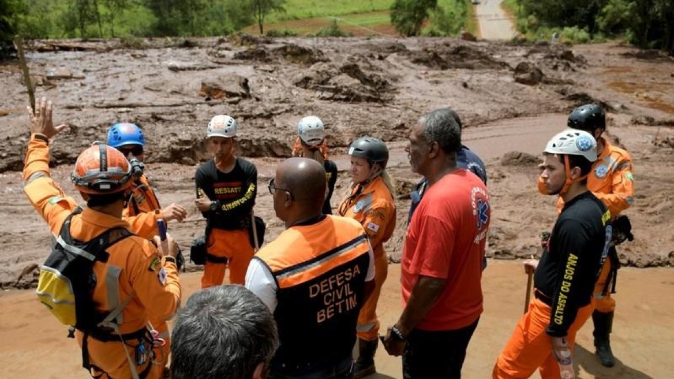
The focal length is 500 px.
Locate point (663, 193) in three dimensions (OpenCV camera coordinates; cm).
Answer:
(593, 8, 915)

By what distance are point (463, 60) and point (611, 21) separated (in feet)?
68.3

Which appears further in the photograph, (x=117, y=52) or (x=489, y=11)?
(x=489, y=11)

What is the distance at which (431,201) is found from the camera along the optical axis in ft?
9.50

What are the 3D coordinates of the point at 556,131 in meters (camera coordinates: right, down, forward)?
(6.68, -1.76, 15.33)

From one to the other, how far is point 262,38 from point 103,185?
29.7 m

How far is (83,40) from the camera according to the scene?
3194 cm

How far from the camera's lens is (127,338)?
9.68 ft

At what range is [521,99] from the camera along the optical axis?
1872cm

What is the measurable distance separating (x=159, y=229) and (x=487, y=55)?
2503cm

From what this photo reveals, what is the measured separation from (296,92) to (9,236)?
31.6 feet

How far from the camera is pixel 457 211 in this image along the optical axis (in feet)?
9.43

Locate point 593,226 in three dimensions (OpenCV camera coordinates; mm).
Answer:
(1582, 226, 3109)

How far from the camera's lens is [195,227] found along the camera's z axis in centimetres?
805

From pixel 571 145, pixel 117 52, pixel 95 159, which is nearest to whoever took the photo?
pixel 95 159

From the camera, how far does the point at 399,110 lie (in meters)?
15.6

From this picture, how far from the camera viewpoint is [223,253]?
500 cm

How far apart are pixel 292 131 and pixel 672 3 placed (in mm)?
29056

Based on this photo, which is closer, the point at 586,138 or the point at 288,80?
the point at 586,138

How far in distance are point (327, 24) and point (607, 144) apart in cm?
5053

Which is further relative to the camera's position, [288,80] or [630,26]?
[630,26]

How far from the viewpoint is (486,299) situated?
603 cm

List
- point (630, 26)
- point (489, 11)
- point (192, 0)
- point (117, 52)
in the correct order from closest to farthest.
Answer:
1. point (117, 52)
2. point (630, 26)
3. point (192, 0)
4. point (489, 11)
